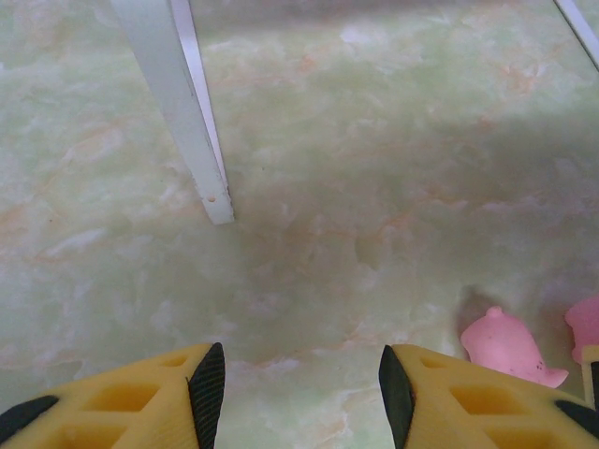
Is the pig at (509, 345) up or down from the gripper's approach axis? Down.
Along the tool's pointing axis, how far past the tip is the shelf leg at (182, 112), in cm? ~5 cm.
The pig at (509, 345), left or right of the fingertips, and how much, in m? Right by 0.09 m.
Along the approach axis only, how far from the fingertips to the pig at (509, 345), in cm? ~5 cm.
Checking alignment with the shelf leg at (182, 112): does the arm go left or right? Left.
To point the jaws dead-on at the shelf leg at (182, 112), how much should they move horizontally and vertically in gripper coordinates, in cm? Left by 4 cm; up by 5 cm.
